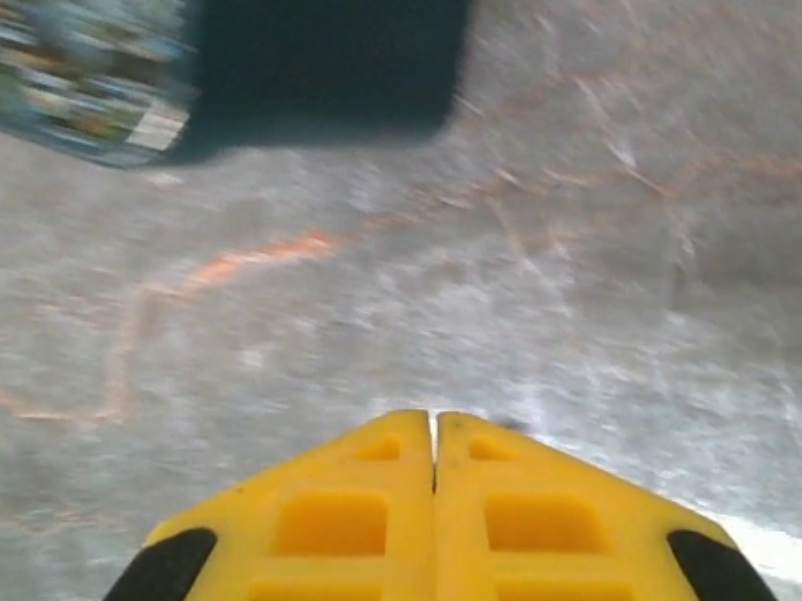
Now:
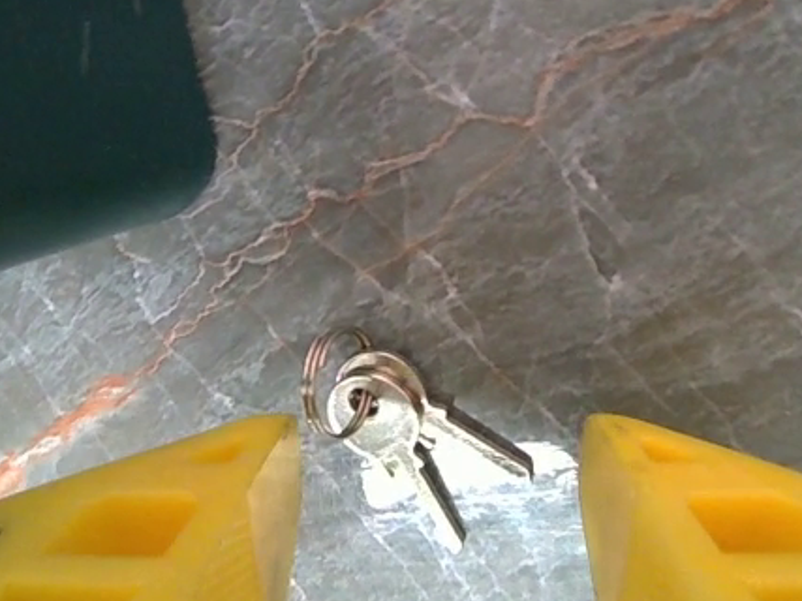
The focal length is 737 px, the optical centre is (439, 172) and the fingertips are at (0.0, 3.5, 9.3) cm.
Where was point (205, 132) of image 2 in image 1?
[445, 102]
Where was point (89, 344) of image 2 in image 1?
[314, 206]
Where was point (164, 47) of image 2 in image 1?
[440, 35]
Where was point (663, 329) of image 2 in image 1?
[695, 362]
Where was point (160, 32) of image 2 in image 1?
[442, 24]
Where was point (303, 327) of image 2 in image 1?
[460, 257]
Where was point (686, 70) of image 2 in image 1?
[782, 203]
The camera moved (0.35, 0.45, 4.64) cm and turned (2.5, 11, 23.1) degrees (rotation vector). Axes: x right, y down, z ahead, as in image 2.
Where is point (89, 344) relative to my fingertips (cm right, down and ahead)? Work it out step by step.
In image 1: (314, 206)
Lens distortion: small
Corrected for the turn = (314, 206) rotated by (-2.5, -11, -23.1) degrees = (197, 318)
Parallax in x = 197 - 89 = 108 px
Pixels from centre = 197 - 439 = -242 px
Depth = (focal length * move right - pixels from centre * move ahead) / parallax = (737 * 0.35 - (-242) * 4.64) / 108 = (257.95 - (-1122.88)) / 108 = 1380.83 / 108 = 12.8 cm
Right of the camera = (x - centre x) * depth / focal length = (89 - 439) * 12.8 / 737 = -6.1 cm
Down from the camera = (y - centre y) * depth / focal length = (344 - 172) * 12.8 / 737 = 3.0 cm
From the fingertips = (right, down, depth) - fingertips = (-6.1, 3.0, 12.8) - (0.0, 3.5, 9.3) = (-6.1, -0.5, 3.5) cm
If I closed now, would that point be between the fingertips? no
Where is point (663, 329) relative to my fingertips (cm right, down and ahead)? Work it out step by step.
In image 1: (695, 362)
Lens distortion: small
Corrected for the turn = (695, 362) rotated by (-2.5, -11, -23.1) degrees = (606, 301)
Parallax in x = 606 - 663 = -57 px
Pixels from centre = 606 - 439 = 167 px
Depth = (focal length * move right - pixels from centre * move ahead) / parallax = (737 * 0.35 - 167 * 4.64) / (-57) = (257.95 - 774.88) / (-57) = -516.93 / (-57) = 9.1 cm
Right of the camera = (x - centre x) * depth / focal length = (663 - 439) * 9.1 / 737 = 2.8 cm
Down from the camera = (y - centre y) * depth / focal length = (329 - 172) * 9.1 / 737 = 1.9 cm
From the fingertips = (right, down, depth) - fingertips = (2.8, 1.9, 9.1) - (0.0, 3.5, 9.3) = (2.8, -1.6, -0.2) cm
If I closed now, would that point be between the fingertips? maybe
